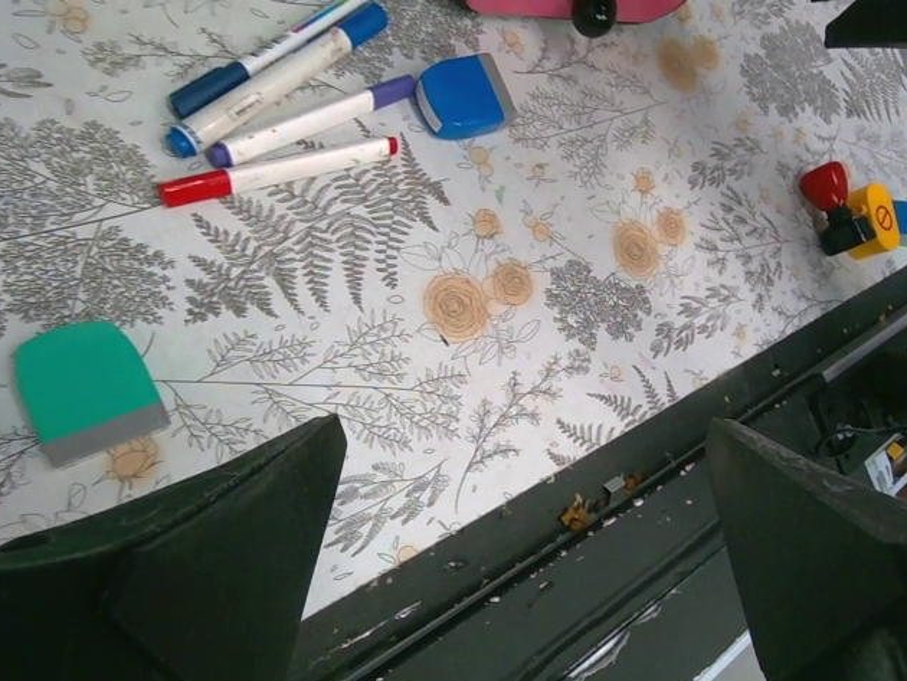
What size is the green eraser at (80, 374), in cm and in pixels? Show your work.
Real size: about 5.2 cm
Edges: (59, 326), (111, 445)
Apparent size = sqrt((111 - 59)^2 + (445 - 326)^2) = 130 px
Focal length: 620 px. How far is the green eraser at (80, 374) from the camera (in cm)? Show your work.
Depth = focal length * real size / apparent size = 620 * 5.2 / 130 = 24.8 cm
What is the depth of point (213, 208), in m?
0.300
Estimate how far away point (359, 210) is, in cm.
33.7
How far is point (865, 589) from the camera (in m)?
0.078
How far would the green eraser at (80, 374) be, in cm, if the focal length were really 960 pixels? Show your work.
Depth = focal length * real size / apparent size = 960 * 5.2 / 130 = 38.4 cm
